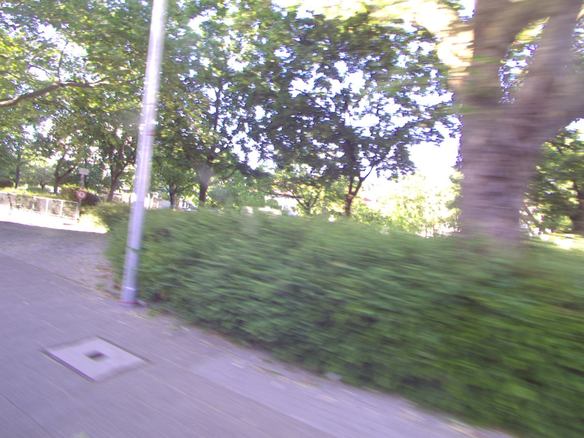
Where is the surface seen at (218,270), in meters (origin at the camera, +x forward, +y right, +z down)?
(4.69, -0.96, 0.65)

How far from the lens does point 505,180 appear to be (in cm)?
339

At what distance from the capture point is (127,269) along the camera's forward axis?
16.6 feet

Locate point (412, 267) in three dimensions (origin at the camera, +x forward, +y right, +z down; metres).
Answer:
(3.59, 1.20, 0.47)

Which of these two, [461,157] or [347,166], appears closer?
[461,157]

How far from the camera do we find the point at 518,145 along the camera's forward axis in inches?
128

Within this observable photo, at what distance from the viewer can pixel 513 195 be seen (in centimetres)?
343

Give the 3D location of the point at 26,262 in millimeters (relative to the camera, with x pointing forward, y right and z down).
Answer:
(7410, -5466, 865)

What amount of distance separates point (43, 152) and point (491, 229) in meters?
36.5

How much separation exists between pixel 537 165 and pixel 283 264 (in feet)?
9.34

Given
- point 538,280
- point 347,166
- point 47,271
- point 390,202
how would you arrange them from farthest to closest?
point 390,202 > point 347,166 > point 47,271 > point 538,280

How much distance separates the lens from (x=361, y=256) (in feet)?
12.9

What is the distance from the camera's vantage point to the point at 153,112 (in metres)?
4.96

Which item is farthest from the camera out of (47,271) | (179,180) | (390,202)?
(390,202)

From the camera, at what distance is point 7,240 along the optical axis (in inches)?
395

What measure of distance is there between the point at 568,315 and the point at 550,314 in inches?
5.2

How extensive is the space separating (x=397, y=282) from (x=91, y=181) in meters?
49.6

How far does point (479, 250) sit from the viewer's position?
3497 mm

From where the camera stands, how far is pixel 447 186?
62.0 m

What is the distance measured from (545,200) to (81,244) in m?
15.7

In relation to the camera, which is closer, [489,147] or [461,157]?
[489,147]

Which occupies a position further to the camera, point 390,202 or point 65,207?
point 390,202

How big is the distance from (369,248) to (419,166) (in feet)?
55.1
